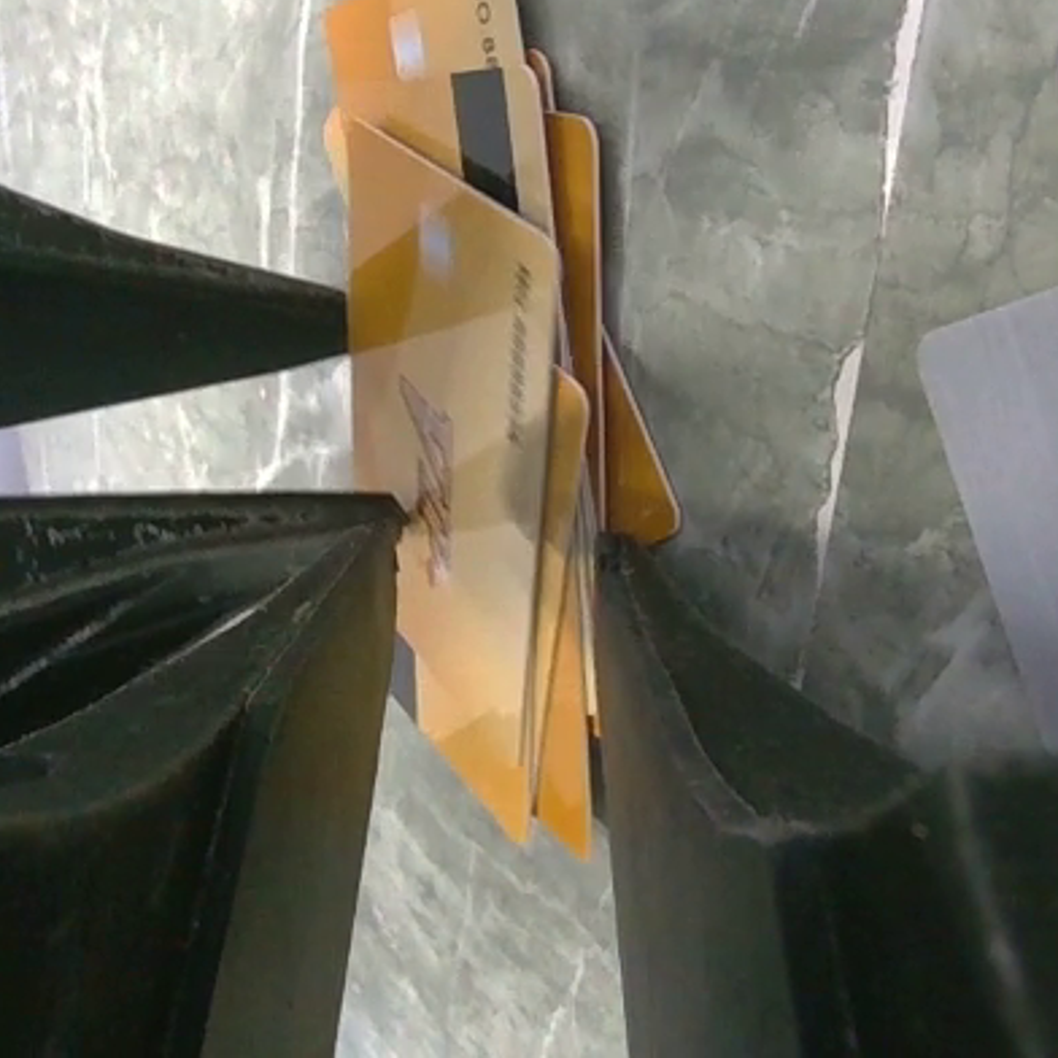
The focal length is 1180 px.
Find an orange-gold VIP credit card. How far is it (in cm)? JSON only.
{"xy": [454, 287], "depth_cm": 15.8}
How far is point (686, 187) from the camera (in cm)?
12.6
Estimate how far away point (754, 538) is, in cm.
13.0
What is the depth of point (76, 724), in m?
0.084
